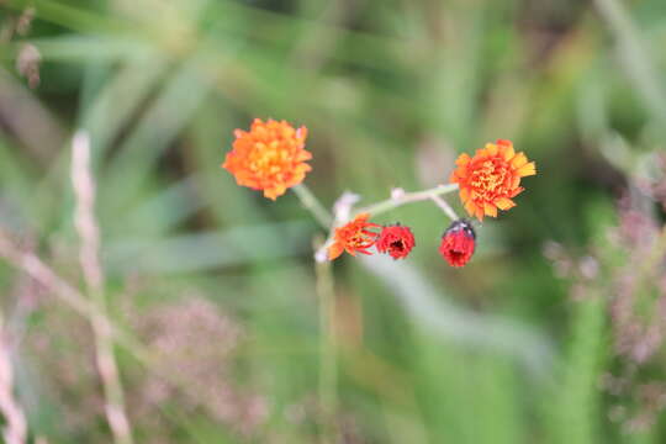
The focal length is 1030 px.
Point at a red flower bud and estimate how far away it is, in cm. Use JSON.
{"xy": [458, 243], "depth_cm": 15.5}
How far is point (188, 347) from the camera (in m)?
0.234
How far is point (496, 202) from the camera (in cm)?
15.0
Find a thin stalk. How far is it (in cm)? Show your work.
Pixel: (407, 199)
Endpoints: (355, 213), (456, 185)
Size in the image = √((456 − 355)² + (213 − 185)²) = 105 px
True size ≈ 1.7 cm
Distance from the camera = focal length × true size / size in the image = 1030 × 1.7 / 105 = 16.7 cm
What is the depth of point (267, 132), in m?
0.166
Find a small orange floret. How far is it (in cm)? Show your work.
Pixel: (269, 157)
Endpoints: (222, 165), (308, 152)
Size in the image = √((308 − 222)² + (165 − 152)²) = 87 px
True size ≈ 1.4 cm
Distance from the camera = focal length × true size / size in the image = 1030 × 1.4 / 87 = 16.6 cm
